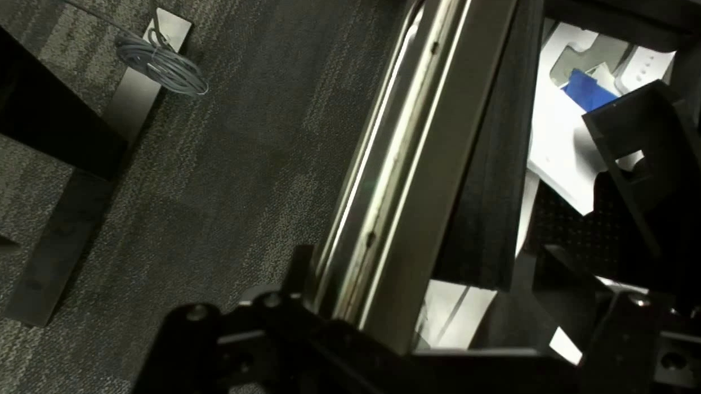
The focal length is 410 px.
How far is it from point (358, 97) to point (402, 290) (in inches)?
34.17

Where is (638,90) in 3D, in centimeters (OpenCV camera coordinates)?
(16.8, -6.2, 24.2)

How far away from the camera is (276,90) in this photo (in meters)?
0.898

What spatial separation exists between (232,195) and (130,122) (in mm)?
229

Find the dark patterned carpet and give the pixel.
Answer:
(251, 166)

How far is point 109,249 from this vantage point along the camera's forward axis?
2.588 ft

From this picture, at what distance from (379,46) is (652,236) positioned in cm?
83.1

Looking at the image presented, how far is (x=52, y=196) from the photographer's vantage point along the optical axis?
77.2cm

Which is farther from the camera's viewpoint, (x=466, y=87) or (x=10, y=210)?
(x=10, y=210)

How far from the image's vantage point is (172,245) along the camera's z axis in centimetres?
82.1

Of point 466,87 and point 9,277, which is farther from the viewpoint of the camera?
point 9,277

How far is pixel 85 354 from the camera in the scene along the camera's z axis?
30.23 inches

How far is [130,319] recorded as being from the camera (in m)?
0.793

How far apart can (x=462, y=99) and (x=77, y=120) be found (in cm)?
55.6

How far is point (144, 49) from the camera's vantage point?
53.1cm

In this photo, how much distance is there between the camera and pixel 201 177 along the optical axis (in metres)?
0.844

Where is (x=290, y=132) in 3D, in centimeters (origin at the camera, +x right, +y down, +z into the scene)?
(-13.0, -14.0, 90.1)

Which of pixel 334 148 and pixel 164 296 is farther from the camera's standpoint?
pixel 334 148
